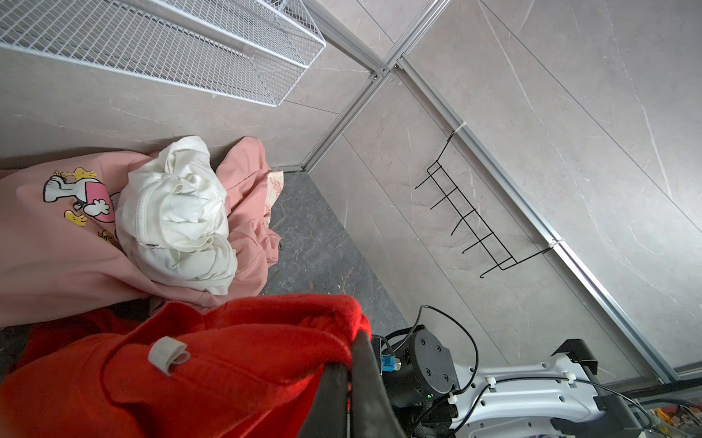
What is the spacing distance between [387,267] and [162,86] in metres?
0.746

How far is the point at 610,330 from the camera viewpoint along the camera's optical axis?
595mm

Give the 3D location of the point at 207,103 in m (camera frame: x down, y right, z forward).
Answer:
(-0.192, -0.277, 0.477)

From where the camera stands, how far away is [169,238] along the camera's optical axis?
0.350 metres

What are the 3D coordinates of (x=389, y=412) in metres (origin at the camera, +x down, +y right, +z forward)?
(0.049, 0.010, 0.063)

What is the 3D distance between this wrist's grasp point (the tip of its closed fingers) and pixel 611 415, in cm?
36.4

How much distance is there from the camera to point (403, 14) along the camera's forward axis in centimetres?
63.1

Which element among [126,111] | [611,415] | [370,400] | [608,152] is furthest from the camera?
[608,152]

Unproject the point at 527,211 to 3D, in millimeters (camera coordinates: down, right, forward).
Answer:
(6, 451, 628)

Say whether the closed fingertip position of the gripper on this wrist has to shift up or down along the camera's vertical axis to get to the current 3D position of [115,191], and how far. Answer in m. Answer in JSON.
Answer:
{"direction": "up", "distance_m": 0.077}

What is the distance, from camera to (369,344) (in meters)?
0.087

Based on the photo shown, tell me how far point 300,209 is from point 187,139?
1.154 ft

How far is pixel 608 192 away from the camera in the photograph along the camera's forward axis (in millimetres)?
563

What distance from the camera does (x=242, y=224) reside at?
49.5 cm

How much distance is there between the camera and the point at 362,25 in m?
0.571

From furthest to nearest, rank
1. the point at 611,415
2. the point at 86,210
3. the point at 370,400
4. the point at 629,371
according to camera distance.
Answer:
the point at 629,371, the point at 86,210, the point at 611,415, the point at 370,400

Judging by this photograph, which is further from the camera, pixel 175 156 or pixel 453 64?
pixel 453 64

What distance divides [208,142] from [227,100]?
11.0 centimetres

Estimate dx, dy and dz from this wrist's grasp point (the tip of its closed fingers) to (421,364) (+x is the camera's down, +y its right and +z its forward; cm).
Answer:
(8.8, 6.8, 14.0)

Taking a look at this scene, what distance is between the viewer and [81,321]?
0.960 ft

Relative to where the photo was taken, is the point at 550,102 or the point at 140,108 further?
the point at 550,102

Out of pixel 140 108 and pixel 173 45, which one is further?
pixel 140 108

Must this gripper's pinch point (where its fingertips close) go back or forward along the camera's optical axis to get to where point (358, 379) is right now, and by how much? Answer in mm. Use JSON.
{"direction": "back", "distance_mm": 21}

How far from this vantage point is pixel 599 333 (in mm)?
607

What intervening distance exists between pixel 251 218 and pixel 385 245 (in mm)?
469

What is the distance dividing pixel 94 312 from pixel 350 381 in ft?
1.282

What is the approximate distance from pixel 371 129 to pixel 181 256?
63.5 cm
